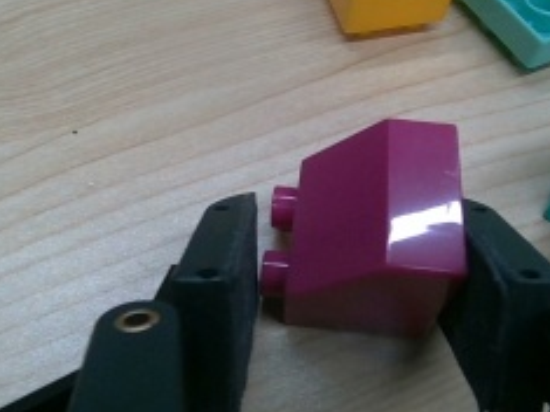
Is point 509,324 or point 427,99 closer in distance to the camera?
point 509,324

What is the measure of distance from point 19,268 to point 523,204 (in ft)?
0.387

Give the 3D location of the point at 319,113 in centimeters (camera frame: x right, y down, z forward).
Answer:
(1.2, -2.5, 13.7)

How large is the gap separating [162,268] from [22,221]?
36 millimetres

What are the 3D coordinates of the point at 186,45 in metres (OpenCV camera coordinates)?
(-0.026, -0.047, 0.151)

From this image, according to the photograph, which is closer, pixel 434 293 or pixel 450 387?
pixel 434 293

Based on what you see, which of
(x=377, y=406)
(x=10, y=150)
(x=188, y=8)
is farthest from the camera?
(x=188, y=8)

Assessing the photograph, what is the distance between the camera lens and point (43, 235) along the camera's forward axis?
0.387 ft

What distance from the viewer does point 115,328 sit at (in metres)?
0.067

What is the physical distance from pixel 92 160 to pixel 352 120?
68 mm

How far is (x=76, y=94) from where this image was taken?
141 millimetres

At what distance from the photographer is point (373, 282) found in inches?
2.97

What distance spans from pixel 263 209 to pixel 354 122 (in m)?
0.036

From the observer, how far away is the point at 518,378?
0.070 metres

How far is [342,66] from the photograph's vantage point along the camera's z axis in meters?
0.147

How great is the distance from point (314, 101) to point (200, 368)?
0.285 feet

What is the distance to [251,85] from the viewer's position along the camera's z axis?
5.62 inches

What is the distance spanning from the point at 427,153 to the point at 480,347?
3.1 cm

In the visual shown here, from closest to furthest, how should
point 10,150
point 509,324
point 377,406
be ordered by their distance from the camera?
point 509,324
point 377,406
point 10,150

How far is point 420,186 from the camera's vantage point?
0.258ft

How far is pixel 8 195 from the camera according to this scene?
0.124m

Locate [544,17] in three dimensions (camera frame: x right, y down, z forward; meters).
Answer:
(0.077, -0.054, 0.141)

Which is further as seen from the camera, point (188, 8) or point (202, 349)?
point (188, 8)
